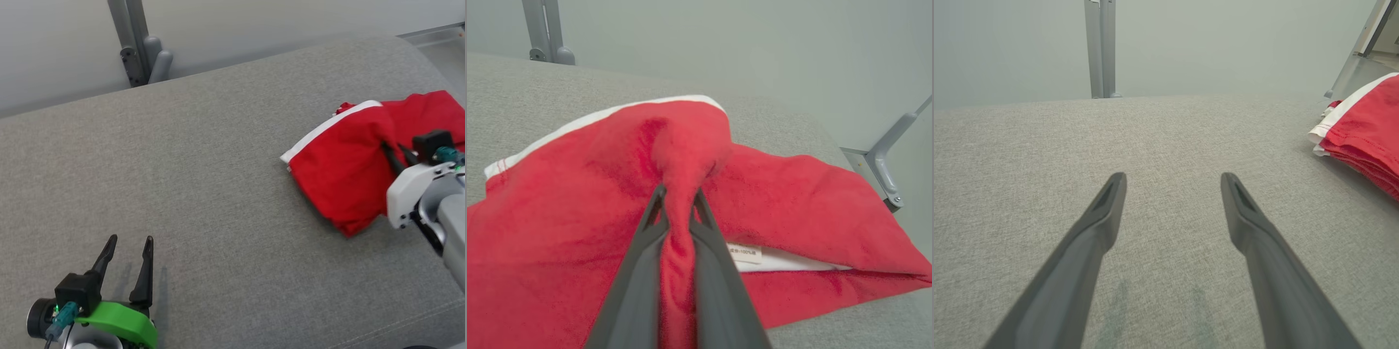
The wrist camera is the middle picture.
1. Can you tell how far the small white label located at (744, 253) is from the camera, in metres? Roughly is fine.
around 0.19 m
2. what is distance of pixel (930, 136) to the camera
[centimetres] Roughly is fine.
around 85 cm
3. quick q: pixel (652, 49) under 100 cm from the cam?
yes
